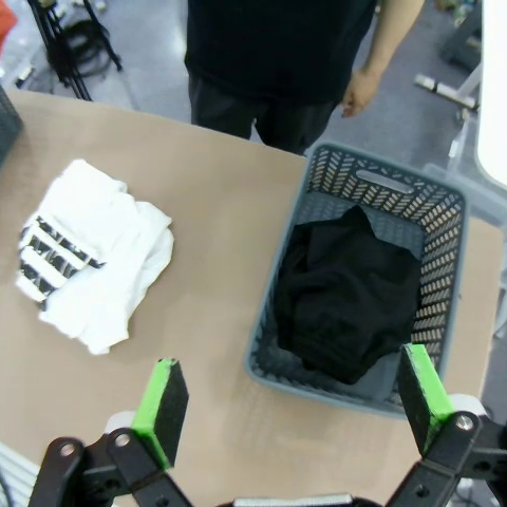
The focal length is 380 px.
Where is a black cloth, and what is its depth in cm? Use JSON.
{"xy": [348, 285], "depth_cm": 40.5}
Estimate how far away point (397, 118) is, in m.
1.699
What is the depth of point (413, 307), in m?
0.433
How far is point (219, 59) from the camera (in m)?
0.636
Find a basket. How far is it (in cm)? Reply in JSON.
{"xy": [416, 211], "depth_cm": 55.7}
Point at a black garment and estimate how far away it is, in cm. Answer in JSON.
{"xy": [289, 127], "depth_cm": 87.9}
